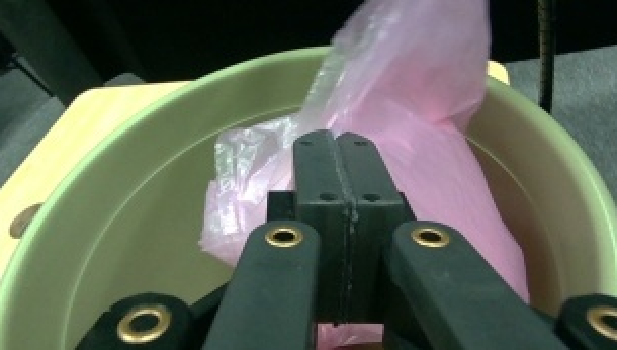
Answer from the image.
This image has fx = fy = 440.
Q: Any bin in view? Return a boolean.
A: True
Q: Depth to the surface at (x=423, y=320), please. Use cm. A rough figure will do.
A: 6 cm.
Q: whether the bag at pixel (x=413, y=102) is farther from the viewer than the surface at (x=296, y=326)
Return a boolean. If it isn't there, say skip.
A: True
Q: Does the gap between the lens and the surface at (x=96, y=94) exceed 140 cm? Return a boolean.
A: False
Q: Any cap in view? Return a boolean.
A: False
